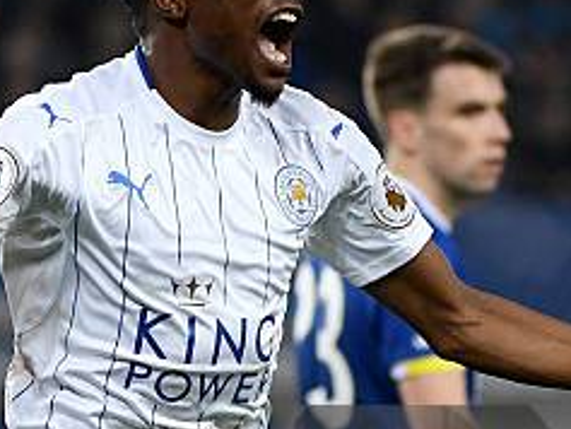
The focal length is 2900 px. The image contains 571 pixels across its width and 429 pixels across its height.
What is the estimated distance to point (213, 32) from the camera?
5756 millimetres

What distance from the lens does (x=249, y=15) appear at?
18.8 ft

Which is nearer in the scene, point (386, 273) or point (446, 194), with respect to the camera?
point (386, 273)

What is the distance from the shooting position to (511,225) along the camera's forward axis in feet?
58.9

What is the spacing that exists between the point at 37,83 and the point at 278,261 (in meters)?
14.4

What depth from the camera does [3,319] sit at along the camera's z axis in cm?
1703

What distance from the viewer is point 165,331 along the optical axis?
572cm

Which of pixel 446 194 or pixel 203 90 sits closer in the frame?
pixel 203 90

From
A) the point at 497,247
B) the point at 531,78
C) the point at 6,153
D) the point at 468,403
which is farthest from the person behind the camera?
the point at 531,78

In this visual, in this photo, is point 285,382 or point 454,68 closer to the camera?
point 454,68

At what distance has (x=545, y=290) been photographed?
58.8ft

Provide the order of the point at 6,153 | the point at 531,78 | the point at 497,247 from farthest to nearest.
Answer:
the point at 531,78, the point at 497,247, the point at 6,153

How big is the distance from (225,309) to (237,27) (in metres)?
0.56

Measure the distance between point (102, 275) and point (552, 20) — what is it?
17.9 m

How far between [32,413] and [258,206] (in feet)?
2.02

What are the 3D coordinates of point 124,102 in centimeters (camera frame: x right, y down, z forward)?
(-32, -22, 581)

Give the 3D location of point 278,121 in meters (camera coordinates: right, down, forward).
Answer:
(-0.02, -0.19, 6.02)

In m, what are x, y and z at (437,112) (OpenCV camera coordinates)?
(0.42, -0.28, 8.06)

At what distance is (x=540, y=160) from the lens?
21264 millimetres

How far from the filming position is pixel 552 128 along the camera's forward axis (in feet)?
70.6

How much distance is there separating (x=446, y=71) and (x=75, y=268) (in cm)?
258

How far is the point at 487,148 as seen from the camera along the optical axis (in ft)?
26.4

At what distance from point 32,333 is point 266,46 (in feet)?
2.44
